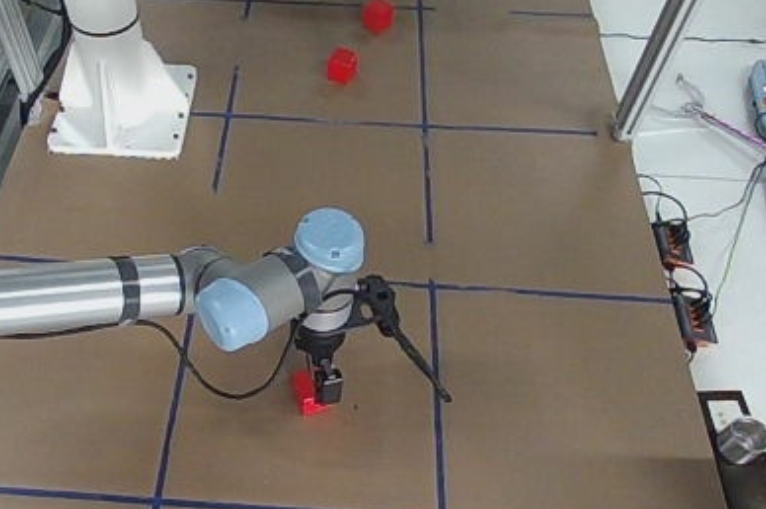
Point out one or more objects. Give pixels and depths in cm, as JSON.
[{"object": "red block", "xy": [342, 64], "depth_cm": 151.8}, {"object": "red block far left side", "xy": [378, 12], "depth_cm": 162.1}, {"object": "reacher grabber stick", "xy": [695, 107], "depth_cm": 164.1}, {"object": "metal cup", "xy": [741, 440], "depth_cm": 108.5}, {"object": "white central pedestal column", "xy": [117, 97], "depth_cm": 137.6}]
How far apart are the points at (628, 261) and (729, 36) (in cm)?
94.2
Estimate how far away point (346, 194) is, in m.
1.357
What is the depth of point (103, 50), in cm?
130.6
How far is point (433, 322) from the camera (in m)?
1.196
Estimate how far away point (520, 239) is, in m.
1.300
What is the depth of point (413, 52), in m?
1.606
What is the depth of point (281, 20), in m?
1.667
